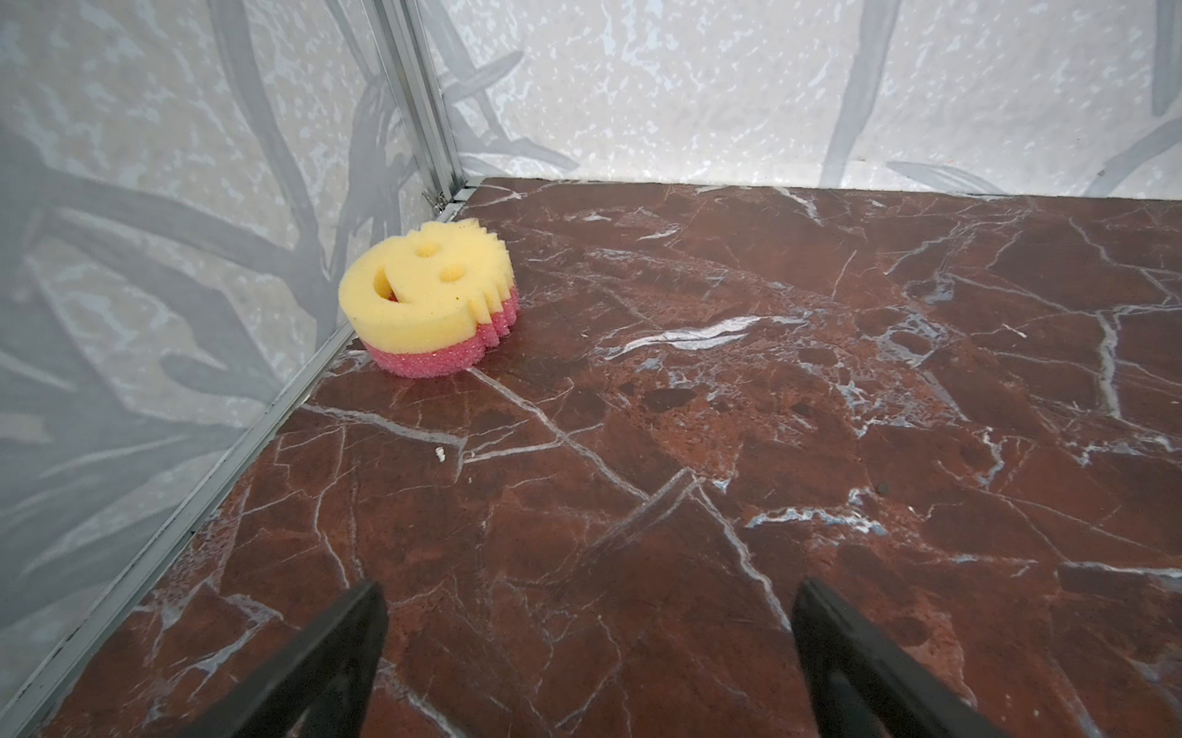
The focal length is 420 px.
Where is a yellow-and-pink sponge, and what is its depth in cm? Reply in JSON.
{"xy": [428, 299], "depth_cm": 23.2}
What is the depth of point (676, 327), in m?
0.26
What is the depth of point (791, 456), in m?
0.20
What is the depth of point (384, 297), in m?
0.25
